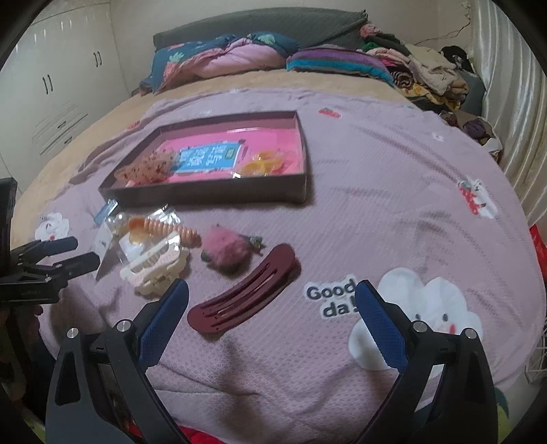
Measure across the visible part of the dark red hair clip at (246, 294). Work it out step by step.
True size ≈ 3.0 cm
Opposite edges: (238, 283), (259, 311)
Apparent size = √((259 − 238)² + (311 − 283)²) = 35 px
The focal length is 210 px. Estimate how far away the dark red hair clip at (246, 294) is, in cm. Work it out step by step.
Depth = focal length × true size ÷ apparent size = 210 × 3.0 ÷ 35 = 18.0 cm
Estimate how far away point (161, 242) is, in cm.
18.5
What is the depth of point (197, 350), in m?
0.140
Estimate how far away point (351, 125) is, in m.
0.372
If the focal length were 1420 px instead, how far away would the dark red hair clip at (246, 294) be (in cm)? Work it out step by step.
Depth = focal length × true size ÷ apparent size = 1420 × 3.0 ÷ 35 = 121.7 cm
